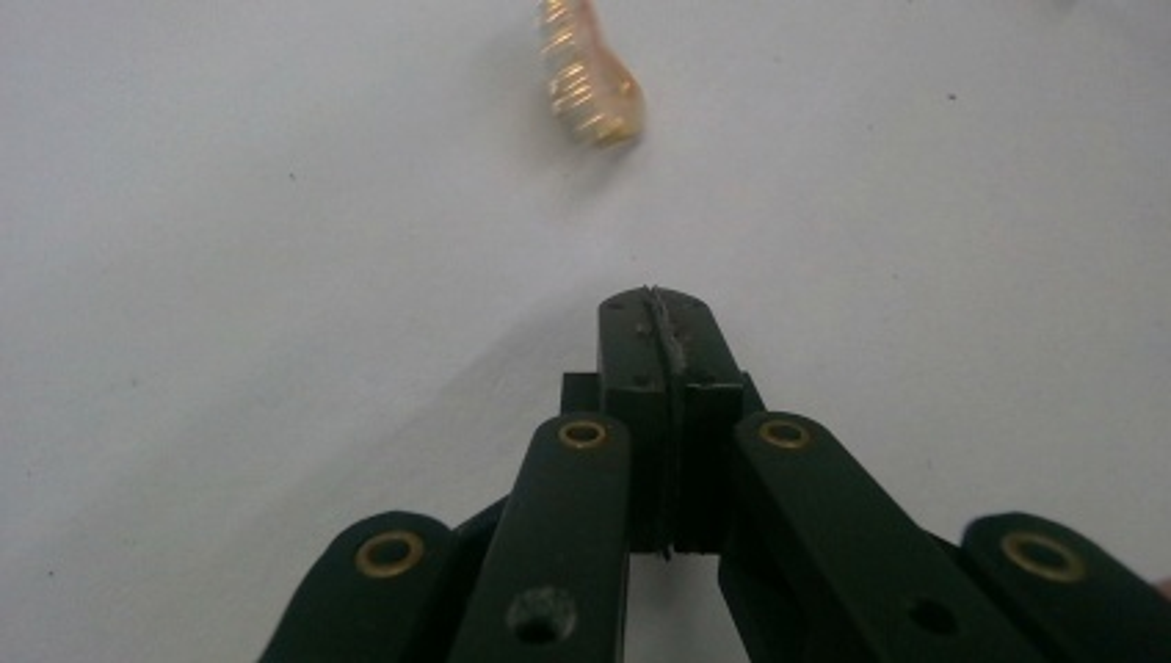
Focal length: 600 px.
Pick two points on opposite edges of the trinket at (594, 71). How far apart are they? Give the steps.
Real size ≈ 1.9 cm
Edge pixels: (547, 76), (627, 69)
Apparent size = √((627 - 547)² + (76 - 69)²) = 80 px
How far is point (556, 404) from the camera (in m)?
0.108
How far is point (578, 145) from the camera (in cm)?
13.0
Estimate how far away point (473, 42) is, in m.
0.139
